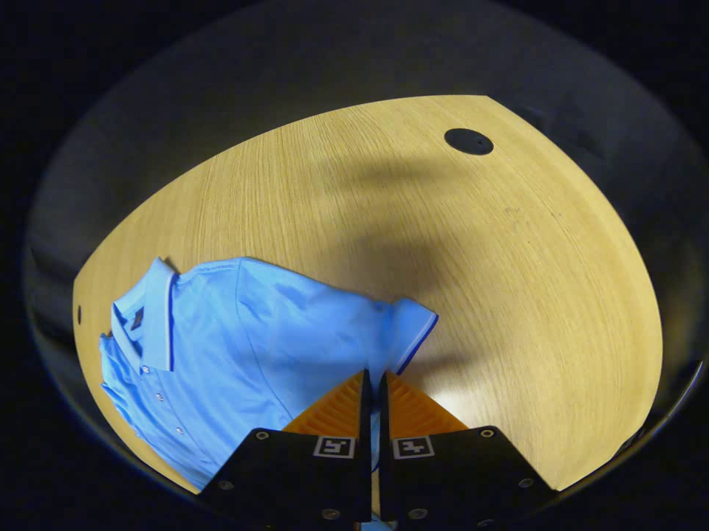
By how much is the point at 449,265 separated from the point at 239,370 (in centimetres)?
17.8

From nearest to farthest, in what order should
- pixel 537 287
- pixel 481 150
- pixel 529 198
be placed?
pixel 537 287
pixel 529 198
pixel 481 150

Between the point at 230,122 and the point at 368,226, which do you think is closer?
the point at 368,226

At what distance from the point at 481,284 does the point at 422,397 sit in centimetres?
9.2

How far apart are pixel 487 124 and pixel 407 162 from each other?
0.489ft

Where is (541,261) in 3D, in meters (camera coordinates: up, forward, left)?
(0.005, 0.140, -0.143)

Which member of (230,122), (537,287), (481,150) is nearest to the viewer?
(537,287)

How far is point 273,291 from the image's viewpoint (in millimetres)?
166

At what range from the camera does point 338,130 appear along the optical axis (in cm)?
23.5

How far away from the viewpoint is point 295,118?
26.0 centimetres

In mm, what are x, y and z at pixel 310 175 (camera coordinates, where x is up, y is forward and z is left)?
(97, 208, 43)

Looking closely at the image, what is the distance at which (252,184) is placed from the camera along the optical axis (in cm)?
21.9

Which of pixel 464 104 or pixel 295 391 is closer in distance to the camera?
pixel 295 391

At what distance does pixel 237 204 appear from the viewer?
8.30 inches

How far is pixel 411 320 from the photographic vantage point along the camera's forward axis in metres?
0.139

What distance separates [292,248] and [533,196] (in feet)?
0.717

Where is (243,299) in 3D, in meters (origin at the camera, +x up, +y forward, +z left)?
(-0.030, 0.169, 0.087)

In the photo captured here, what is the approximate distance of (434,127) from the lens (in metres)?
0.216

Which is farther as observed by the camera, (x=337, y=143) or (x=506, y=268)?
(x=337, y=143)

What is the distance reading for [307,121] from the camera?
0.257 m

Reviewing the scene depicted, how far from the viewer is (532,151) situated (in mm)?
184

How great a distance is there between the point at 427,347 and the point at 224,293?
16.1cm

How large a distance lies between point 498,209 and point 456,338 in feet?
0.398
